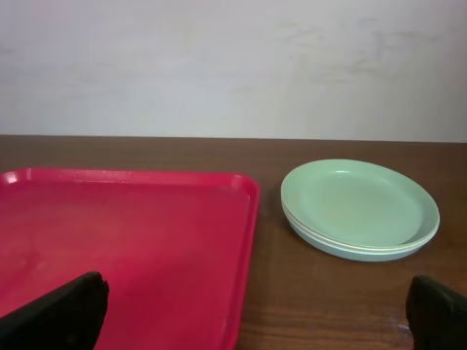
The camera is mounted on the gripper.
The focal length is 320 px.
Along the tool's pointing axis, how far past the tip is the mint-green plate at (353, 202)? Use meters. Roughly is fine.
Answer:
Something like 0.29 m.
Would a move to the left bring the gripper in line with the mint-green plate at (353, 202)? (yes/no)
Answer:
no
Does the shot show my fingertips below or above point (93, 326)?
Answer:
In the shot, the fingertips are above point (93, 326).
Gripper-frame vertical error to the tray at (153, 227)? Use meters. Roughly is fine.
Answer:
For the arm to point straight at the tray at (153, 227), its up/down shift in the gripper frame is 0.15 m down.
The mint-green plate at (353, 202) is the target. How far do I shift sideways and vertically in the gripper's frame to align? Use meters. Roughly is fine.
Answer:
The gripper should go 0.13 m right and 0.13 m down.
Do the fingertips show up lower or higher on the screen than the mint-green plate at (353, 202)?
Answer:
The fingertips are lower in the photo.
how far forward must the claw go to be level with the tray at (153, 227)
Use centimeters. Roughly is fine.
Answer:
About 25 cm, forward only.
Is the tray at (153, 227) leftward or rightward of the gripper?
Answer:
I'm going with left.
